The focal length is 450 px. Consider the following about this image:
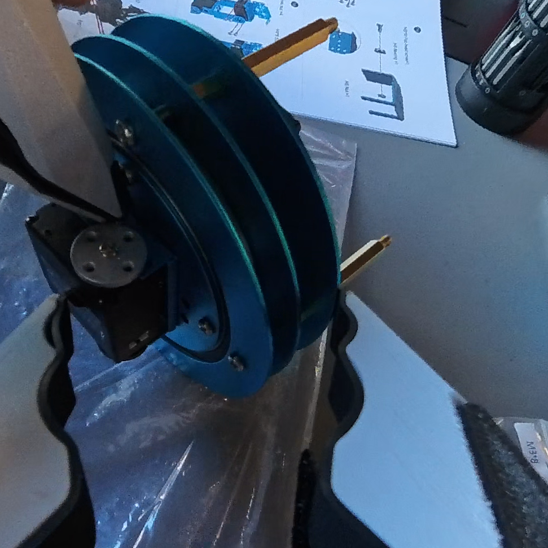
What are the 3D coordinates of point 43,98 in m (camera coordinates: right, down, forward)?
(-0.049, -0.036, 0.095)

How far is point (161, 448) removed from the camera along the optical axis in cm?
17.3

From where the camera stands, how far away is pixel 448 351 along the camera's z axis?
0.239 meters

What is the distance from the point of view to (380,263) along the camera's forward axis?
255mm

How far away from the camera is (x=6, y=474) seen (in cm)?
6.5

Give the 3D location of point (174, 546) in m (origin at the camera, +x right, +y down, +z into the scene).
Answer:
(-0.038, 0.104, 0.156)

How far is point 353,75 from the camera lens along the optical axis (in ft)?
1.074

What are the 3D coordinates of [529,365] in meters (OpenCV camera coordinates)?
(0.127, 0.049, 0.248)

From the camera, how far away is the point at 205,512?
0.166 m

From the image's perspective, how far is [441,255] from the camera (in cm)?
27.0

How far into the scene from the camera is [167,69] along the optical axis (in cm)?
10.7

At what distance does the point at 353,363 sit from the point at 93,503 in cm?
12.2

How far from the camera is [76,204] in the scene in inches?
4.59
